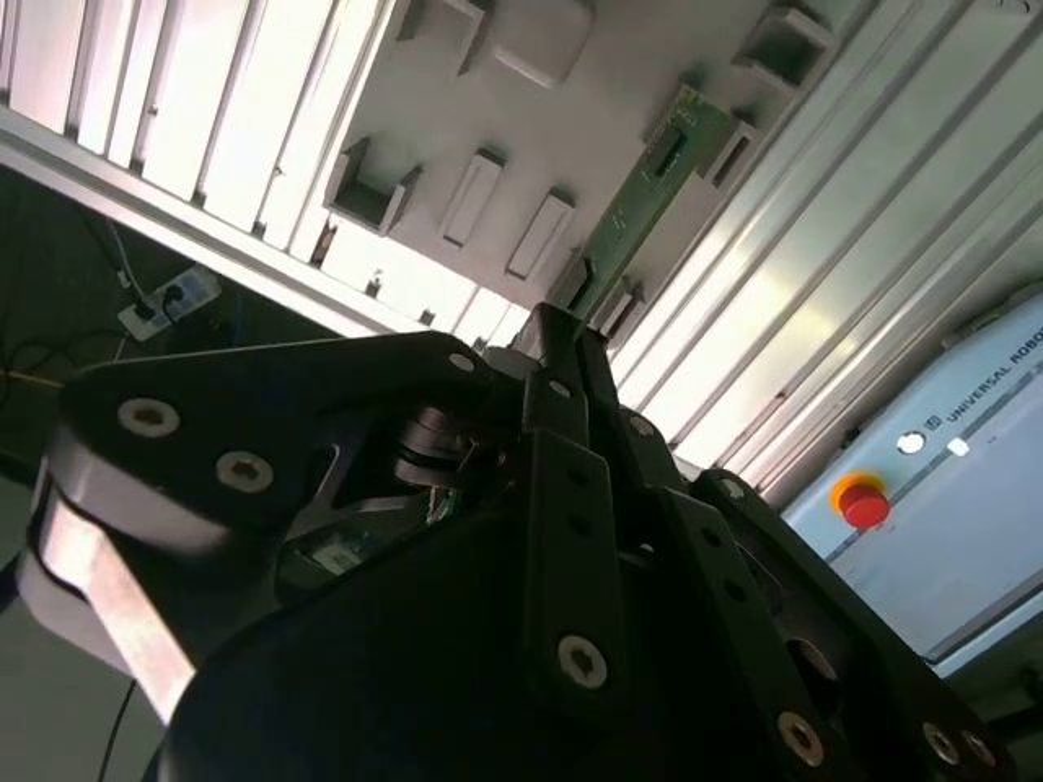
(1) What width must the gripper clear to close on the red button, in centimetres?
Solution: Approximately 3.1 cm.
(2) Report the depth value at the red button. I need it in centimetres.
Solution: 41.6 cm or so.
